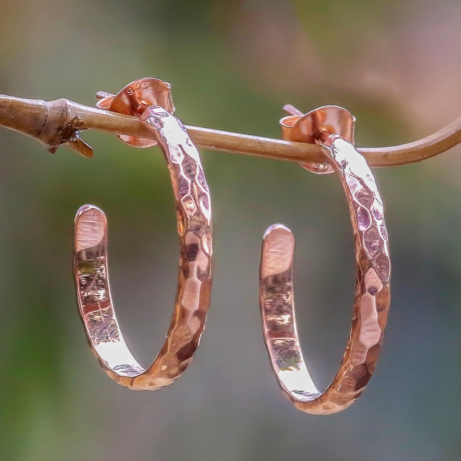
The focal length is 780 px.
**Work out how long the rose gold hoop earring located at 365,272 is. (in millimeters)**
24 millimeters, roughly.

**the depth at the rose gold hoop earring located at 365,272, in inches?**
The rose gold hoop earring located at 365,272 sits about 2.2 inches away.

